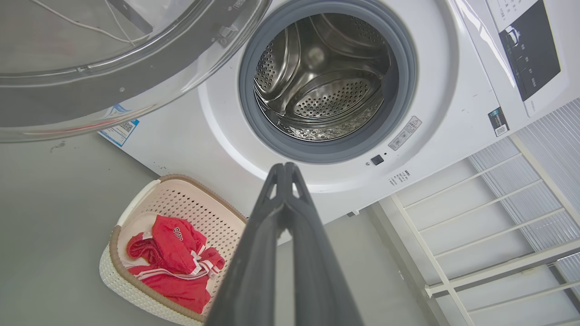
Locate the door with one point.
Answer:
[90,99]

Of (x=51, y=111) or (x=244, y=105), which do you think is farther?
(x=244, y=105)

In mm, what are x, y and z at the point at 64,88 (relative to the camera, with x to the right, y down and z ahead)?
(-236, -72, 224)

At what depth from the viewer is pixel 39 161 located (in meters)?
0.43

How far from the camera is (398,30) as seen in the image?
0.36 metres

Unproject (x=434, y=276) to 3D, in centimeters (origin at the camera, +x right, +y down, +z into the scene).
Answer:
(95.1, 78.6, 141.5)

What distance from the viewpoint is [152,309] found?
0.39 meters

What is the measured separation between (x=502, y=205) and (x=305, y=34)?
146.7 cm

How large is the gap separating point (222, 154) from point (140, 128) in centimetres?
19.6

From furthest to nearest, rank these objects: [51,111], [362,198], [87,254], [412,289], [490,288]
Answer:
[412,289] → [490,288] → [362,198] → [87,254] → [51,111]

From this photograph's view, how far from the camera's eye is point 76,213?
1.442ft

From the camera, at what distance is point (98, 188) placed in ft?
1.62

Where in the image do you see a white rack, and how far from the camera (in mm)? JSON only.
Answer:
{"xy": [498, 226], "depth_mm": 1231}

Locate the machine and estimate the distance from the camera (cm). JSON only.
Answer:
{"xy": [453, 89], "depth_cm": 40.3}

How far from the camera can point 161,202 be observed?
52.1 cm

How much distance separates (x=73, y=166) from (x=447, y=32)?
78.6 centimetres

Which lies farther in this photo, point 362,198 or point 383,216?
point 383,216

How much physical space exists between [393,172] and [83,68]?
1.829 ft

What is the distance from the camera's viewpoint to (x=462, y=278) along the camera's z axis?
1272 mm

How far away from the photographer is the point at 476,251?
1.27 meters
